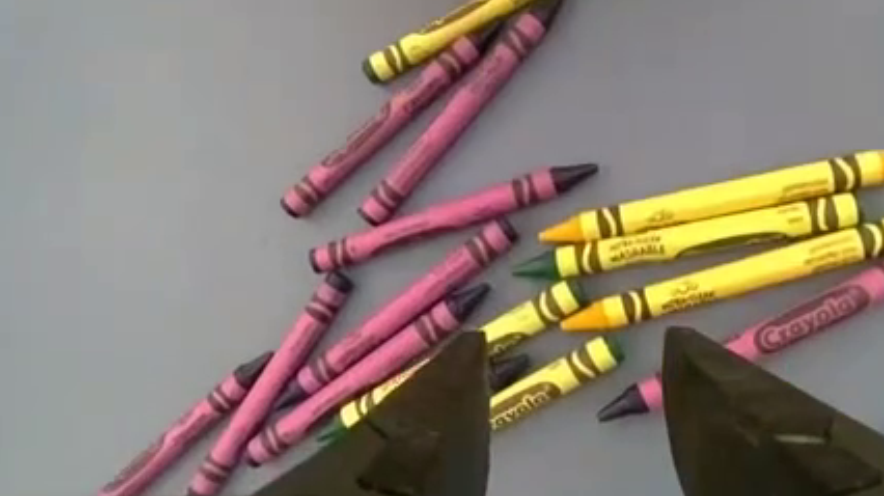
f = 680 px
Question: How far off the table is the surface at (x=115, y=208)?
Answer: 0.0 centimetres

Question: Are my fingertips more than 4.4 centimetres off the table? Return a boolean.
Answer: true

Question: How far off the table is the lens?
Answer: 18.6 centimetres

